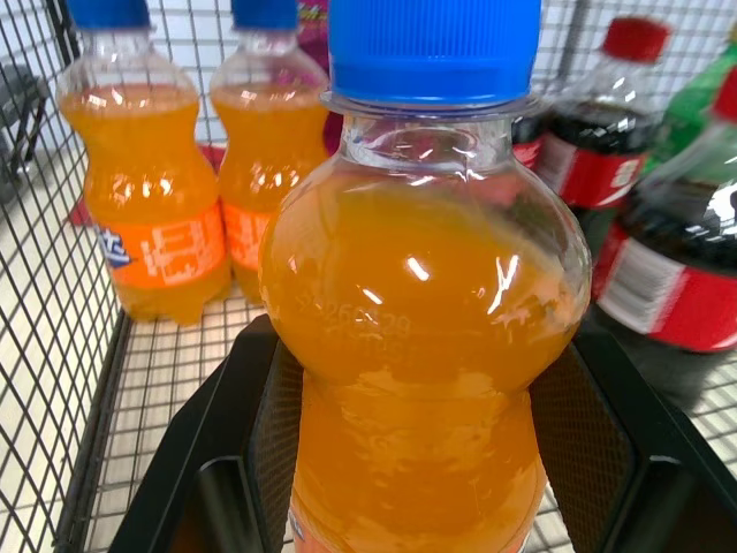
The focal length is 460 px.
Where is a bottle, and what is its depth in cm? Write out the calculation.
Pixel: (420, 381)
Edge pixels: (260, 276), (589, 276)
Span in the image = 589 - 260 = 329 px
True span ≈ 5.3 cm
Depth = focal length * true span / span in the image = 460 * 5.3 / 329 = 7.4 cm
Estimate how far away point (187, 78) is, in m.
0.228
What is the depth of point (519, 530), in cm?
10.0
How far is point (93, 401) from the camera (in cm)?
21.1
